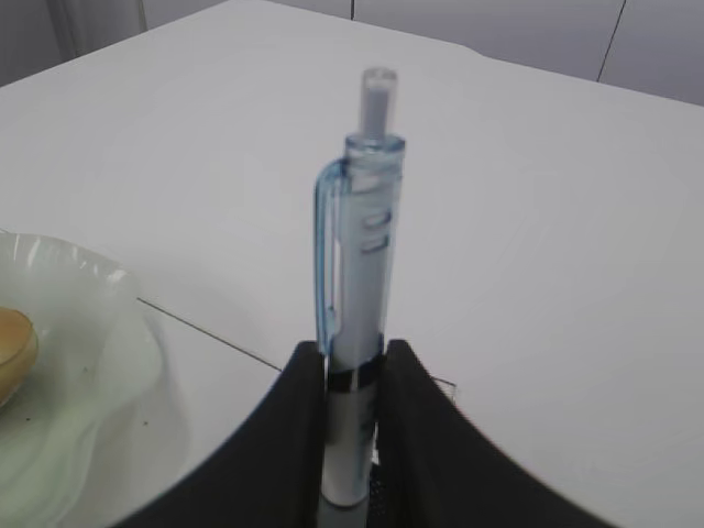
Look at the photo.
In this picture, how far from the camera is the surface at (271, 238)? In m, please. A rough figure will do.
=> 0.42
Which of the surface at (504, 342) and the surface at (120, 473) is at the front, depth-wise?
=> surface at (120, 473)
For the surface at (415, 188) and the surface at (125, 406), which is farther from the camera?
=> surface at (415, 188)
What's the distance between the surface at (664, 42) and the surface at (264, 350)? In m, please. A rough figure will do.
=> 0.64
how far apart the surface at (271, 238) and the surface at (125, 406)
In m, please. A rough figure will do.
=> 0.16
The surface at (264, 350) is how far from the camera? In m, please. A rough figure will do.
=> 0.34
